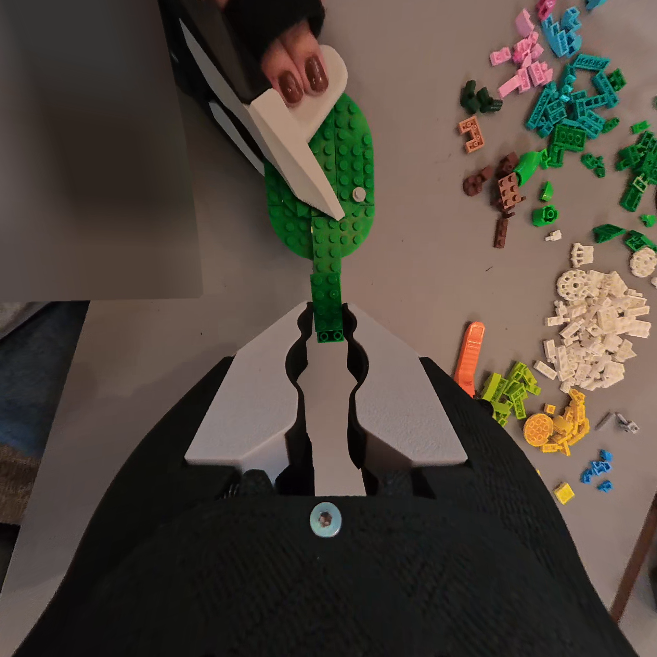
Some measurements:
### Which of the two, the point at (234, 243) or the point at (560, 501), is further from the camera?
the point at (560, 501)

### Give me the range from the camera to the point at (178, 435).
about 7.0 cm

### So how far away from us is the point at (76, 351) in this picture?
about 19.4 cm

